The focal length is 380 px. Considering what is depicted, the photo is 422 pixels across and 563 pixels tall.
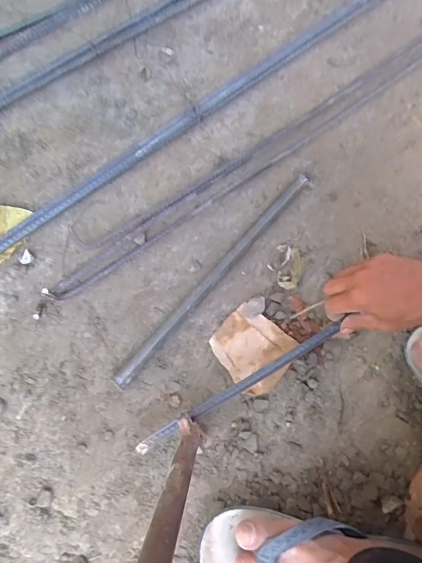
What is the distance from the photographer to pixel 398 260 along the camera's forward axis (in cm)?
44.1

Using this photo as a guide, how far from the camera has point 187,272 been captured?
0.550 m

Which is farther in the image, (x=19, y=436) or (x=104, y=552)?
(x=19, y=436)

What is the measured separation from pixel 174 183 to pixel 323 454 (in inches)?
17.09

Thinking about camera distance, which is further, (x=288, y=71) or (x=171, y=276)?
(x=288, y=71)

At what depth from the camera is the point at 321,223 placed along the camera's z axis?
1.848ft

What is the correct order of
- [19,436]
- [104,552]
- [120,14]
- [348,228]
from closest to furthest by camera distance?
[104,552] → [19,436] → [348,228] → [120,14]

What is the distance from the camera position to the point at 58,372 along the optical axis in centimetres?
50.9

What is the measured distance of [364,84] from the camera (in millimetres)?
595

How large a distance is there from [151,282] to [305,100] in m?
0.377

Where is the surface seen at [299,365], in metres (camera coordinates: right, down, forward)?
(0.121, 0.114, 0.511)

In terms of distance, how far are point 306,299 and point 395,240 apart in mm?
159

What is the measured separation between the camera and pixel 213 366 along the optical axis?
1.704ft

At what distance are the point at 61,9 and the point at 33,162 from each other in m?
0.272

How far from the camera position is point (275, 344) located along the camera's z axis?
508mm

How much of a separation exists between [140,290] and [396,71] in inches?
21.08

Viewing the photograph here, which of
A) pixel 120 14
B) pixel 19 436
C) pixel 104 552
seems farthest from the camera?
pixel 120 14

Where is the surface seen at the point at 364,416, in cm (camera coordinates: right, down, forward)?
(20.0, 17.7, 49.3)

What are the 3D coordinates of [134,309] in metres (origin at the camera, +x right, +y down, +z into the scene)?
(-0.108, 0.039, 0.532)

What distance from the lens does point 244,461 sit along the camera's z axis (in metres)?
0.481

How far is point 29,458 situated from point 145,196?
0.394 meters

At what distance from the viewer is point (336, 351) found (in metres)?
0.518

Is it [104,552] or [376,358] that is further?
[376,358]
